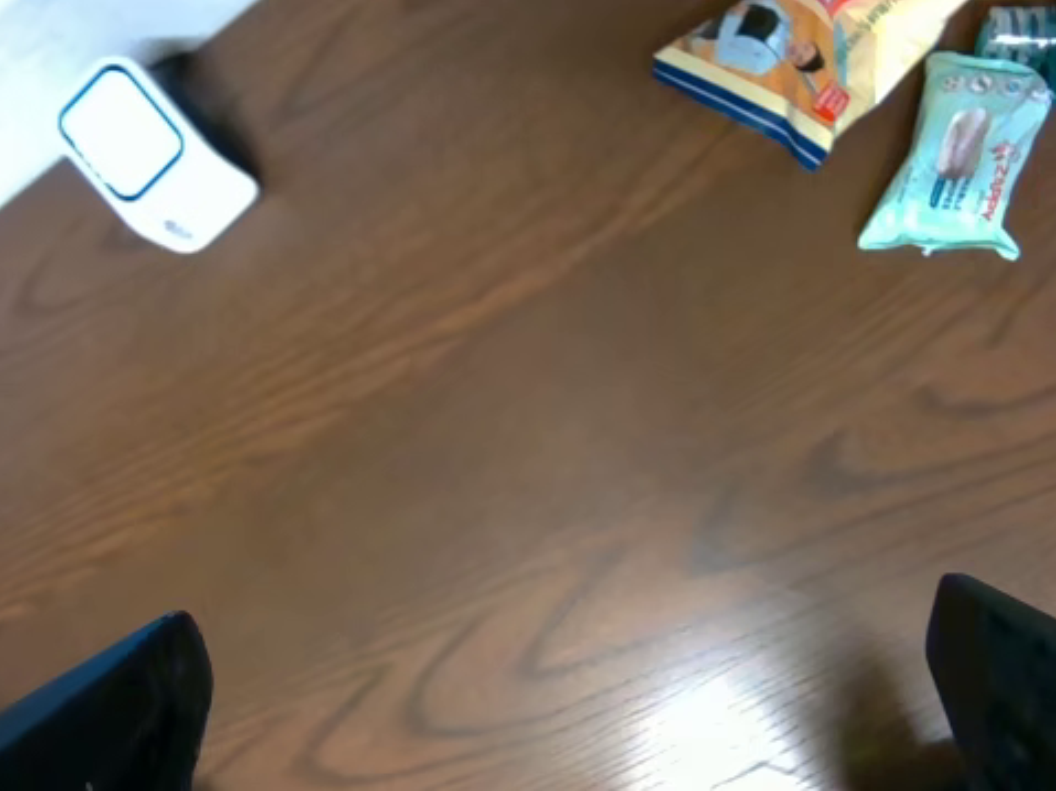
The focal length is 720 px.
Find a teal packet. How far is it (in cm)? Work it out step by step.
Location: (984, 109)
Opposite edges: (938, 249), (980, 57)
Apparent size = sqrt((980 - 938)^2 + (249 - 57)^2) = 197 px
Real size: about 11.7 cm
Depth = focal length * real size / apparent size = 720 * 11.7 / 197 = 42.8 cm
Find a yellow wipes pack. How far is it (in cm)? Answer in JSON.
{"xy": [799, 60], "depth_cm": 40.8}
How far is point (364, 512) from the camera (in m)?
0.535
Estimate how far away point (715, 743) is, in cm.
45.3
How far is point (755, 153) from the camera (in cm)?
47.2
